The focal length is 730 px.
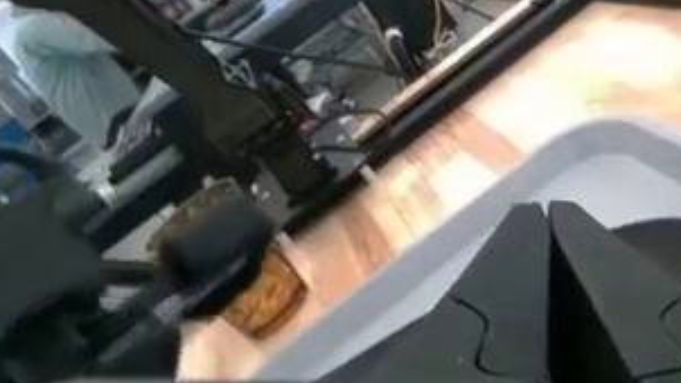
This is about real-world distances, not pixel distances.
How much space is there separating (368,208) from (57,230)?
1.513 ft

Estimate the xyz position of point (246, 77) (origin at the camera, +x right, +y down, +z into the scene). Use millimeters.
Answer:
(-89, -113, 736)

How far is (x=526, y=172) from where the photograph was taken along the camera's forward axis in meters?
0.521

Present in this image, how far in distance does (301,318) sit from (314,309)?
0.042 feet

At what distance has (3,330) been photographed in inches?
10.40

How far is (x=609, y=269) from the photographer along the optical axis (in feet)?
0.256

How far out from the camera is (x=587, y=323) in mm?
72

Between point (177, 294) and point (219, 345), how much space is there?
374 millimetres

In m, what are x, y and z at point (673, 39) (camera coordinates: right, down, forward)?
(0.276, -0.125, 0.561)

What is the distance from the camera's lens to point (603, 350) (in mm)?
67

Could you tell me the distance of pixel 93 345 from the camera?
0.294 metres

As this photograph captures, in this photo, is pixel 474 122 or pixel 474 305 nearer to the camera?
pixel 474 305

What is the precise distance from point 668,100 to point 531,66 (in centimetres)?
24.5

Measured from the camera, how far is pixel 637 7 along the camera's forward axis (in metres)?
0.663

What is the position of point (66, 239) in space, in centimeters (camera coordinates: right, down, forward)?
(-9.1, 1.5, 27.0)

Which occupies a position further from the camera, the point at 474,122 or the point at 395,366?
the point at 474,122

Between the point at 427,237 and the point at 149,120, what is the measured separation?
0.818 m

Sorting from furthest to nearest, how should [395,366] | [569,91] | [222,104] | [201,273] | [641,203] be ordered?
[222,104]
[569,91]
[641,203]
[201,273]
[395,366]

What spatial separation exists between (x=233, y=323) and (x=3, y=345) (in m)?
0.380

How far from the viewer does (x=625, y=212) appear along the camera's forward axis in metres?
0.428

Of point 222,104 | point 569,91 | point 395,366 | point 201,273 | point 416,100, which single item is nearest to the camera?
point 395,366

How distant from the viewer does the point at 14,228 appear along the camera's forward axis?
265 mm

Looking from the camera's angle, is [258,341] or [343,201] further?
[343,201]
